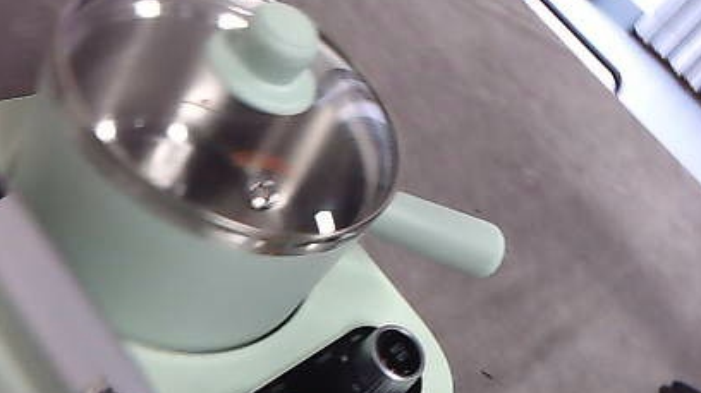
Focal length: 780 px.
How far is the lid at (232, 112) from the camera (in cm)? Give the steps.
True size ~ 15.3 cm
Opposite edges: (55, 45), (394, 174)
Apparent size = sqrt((394 - 55)**2 + (174 - 45)**2) = 363 px
Depth = focal length * true size / apparent size = 780 * 15.3 / 363 = 32.9 cm
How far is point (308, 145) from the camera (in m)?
0.346
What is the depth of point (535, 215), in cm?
68.3
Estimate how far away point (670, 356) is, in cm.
65.7
